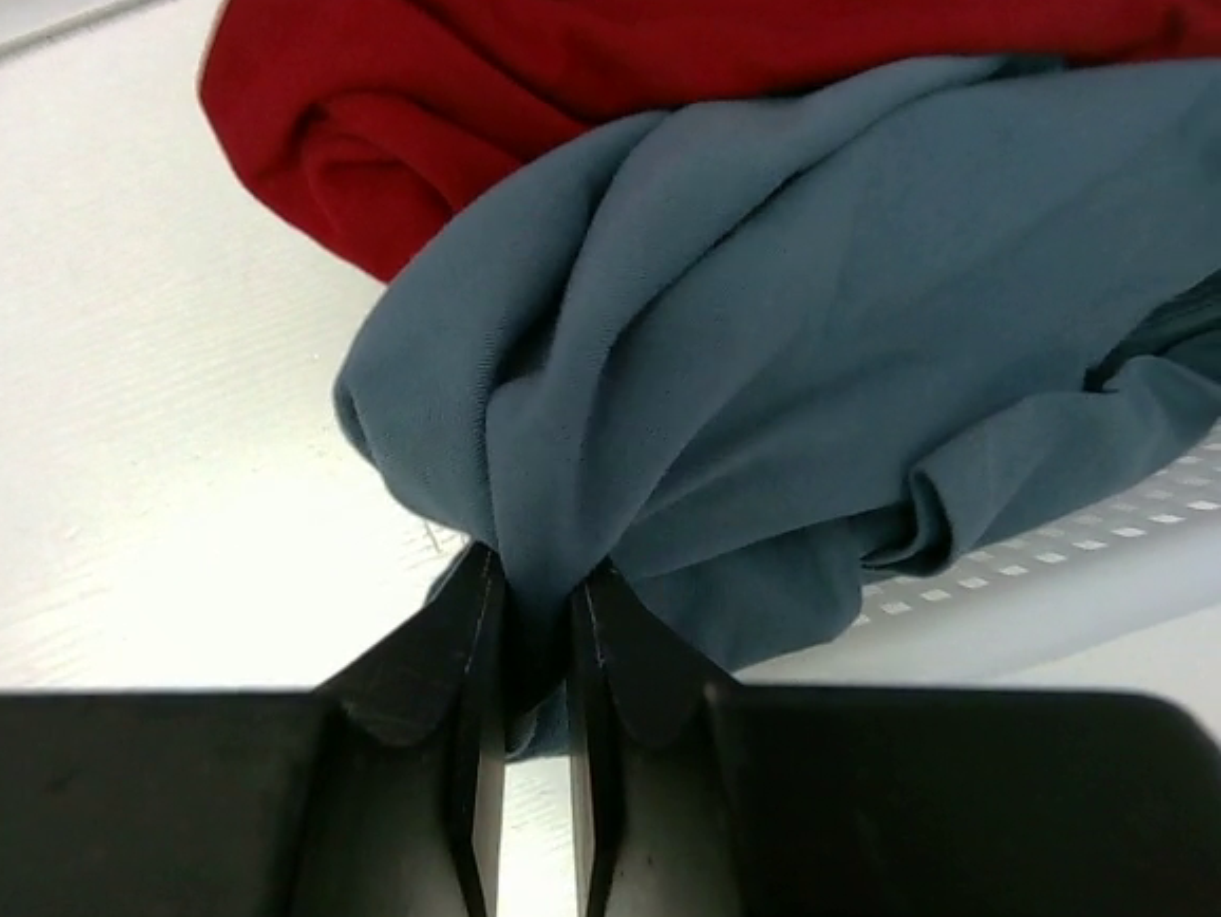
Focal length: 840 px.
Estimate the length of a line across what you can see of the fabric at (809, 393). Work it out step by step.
Real size ≈ 12.2 cm
Edges: (751, 103), (854, 615)
Apparent size = √((854 - 751)² + (615 - 103)²) = 522 px
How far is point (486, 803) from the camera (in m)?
0.097
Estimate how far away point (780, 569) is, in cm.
19.7
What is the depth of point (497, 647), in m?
0.103
